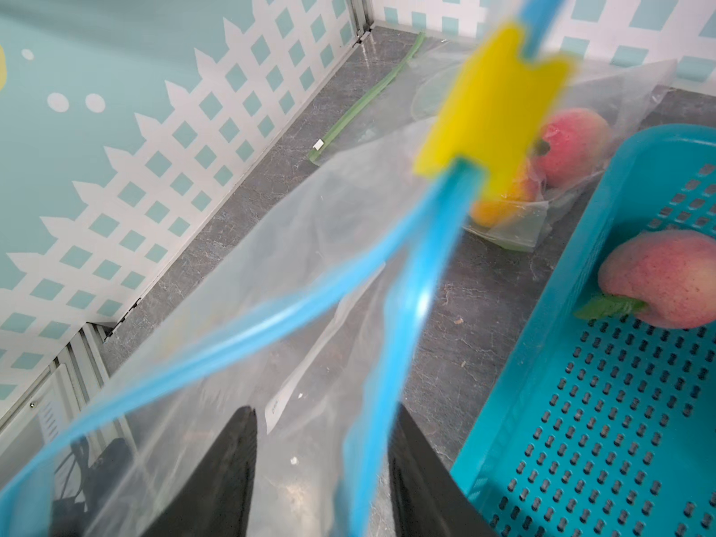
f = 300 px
The gripper needs to line up with the pink peach; what side-to-side move does that take? Measure in centimetres. Answer in JSON. Use signs: + is left.

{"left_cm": -25.3}

How far must I push the gripper forward so the fingertips line up with the pink peach? Measure in centimetres. Answer in JSON.

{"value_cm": 12.8}

Left or right of the gripper: the teal basket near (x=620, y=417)? Answer in JSON.

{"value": "right"}

Is the gripper going to be short of the teal basket even after moving 20 centimeters in the direction it points? Answer in JSON.

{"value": false}

